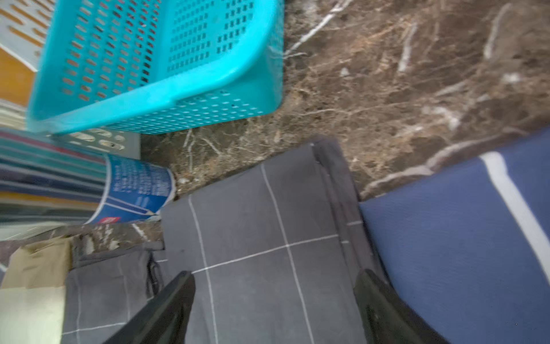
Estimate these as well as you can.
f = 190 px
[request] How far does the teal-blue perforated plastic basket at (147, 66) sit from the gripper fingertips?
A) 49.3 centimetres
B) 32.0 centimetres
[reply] B)
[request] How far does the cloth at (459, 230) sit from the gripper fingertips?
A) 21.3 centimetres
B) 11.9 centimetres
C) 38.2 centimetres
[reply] B)
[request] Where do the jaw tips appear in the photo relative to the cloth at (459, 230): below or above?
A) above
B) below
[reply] B)
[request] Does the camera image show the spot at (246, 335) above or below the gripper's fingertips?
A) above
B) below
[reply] B)
